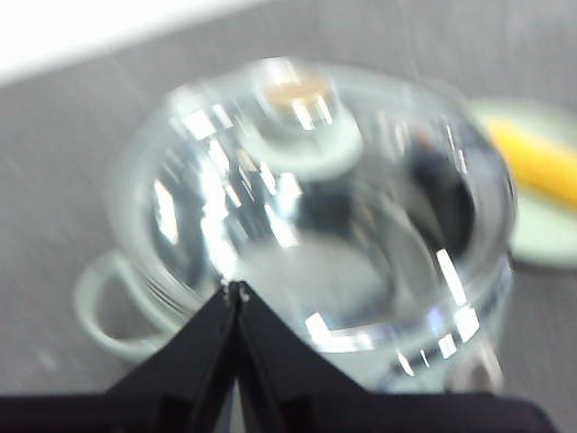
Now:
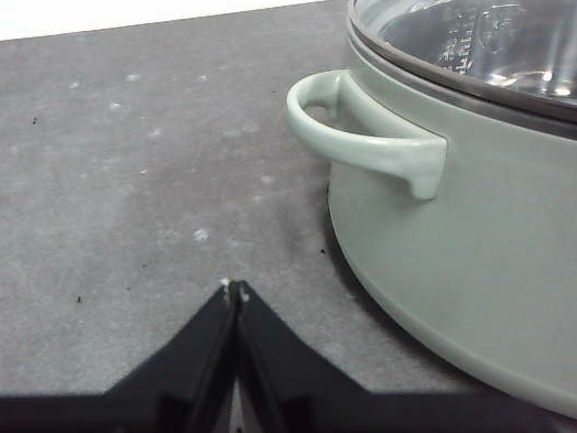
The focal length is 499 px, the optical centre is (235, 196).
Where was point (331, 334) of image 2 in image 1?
hidden
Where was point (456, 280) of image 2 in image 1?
hidden
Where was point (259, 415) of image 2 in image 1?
on the gripper
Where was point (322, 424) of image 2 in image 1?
on the gripper
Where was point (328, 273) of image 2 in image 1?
hidden
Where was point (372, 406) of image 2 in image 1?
on the gripper
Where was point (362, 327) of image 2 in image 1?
hidden
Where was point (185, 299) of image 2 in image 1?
hidden
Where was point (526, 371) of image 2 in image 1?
hidden
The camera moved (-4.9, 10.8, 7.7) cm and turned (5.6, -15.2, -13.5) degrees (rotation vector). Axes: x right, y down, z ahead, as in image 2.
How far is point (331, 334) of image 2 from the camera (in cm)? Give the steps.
Same point in image 1: hidden, so can't triangulate
Depth by eye ~ 25.3 cm
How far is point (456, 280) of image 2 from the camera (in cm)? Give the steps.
Same point in image 1: hidden, so can't triangulate
Depth by eye ~ 19.5 cm
